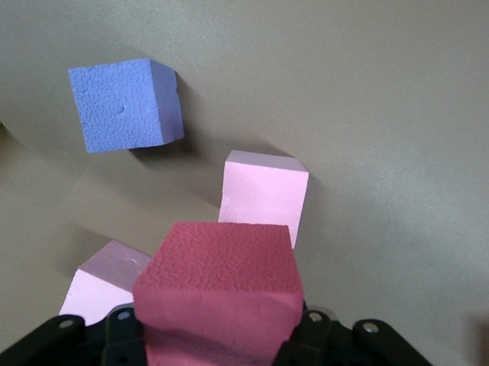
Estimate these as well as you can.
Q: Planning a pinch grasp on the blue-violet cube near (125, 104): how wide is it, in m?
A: around 0.078 metres
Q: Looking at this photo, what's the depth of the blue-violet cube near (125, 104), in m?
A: around 0.205 metres
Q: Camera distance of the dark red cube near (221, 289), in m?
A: around 0.100 metres
